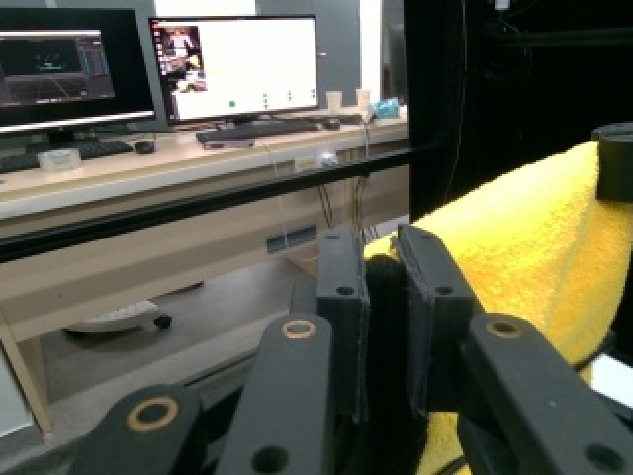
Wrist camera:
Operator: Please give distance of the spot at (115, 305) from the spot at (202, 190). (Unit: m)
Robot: About 0.4 metres.
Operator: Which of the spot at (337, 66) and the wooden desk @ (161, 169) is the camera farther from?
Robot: The spot at (337, 66).
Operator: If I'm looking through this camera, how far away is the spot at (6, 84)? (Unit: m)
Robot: About 1.3 metres.
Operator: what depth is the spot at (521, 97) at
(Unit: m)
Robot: About 1.3 metres.
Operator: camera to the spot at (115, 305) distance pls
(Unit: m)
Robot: About 1.3 metres.
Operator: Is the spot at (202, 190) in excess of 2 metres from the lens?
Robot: No.
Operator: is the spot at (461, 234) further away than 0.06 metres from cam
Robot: Yes.
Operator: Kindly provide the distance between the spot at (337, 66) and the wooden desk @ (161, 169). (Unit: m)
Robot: About 3.5 metres.
